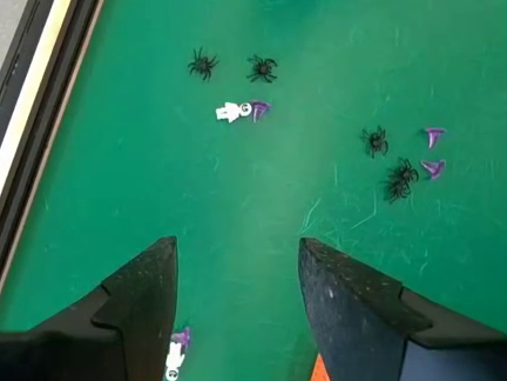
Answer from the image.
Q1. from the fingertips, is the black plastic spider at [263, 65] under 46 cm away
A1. yes

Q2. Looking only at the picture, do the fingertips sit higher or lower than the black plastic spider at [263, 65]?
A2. lower

